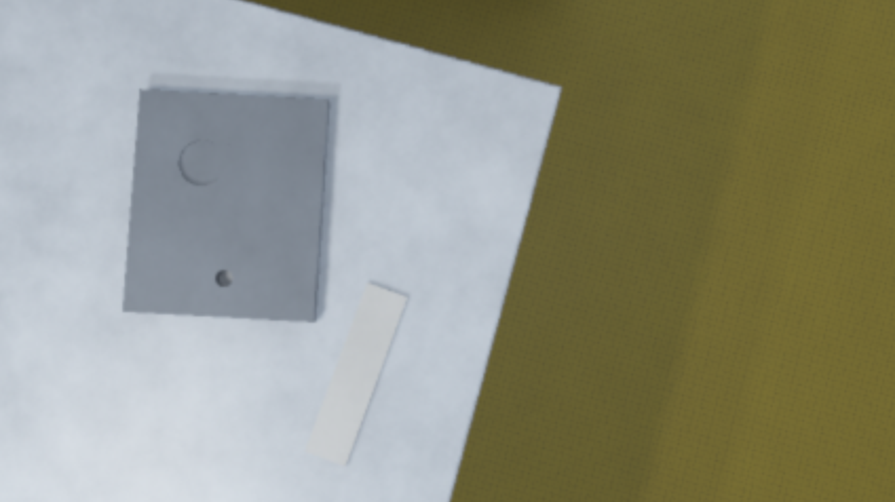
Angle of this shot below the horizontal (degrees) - 88°
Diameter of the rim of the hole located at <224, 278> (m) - 0.014m
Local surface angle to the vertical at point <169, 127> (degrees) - 90°
